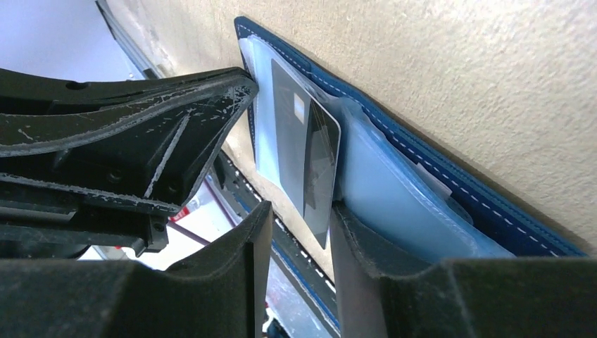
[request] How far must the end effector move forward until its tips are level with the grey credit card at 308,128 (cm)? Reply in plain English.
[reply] Still 1.3 cm.
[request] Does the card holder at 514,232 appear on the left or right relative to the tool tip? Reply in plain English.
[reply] I'm going with right.
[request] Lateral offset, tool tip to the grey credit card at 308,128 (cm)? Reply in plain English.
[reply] It's 0.3 cm right.
